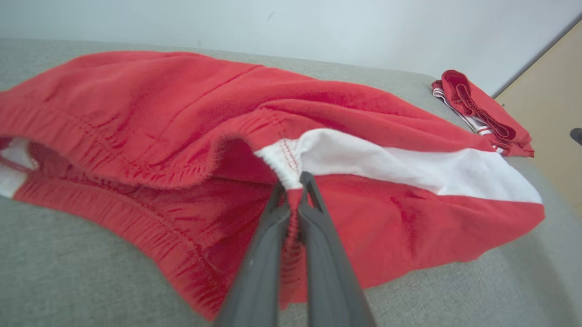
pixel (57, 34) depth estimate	29.5 cm
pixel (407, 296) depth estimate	14.3 cm
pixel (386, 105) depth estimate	16.1 cm
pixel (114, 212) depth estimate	11.2 cm
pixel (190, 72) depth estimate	13.6 cm
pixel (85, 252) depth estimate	10.3 cm
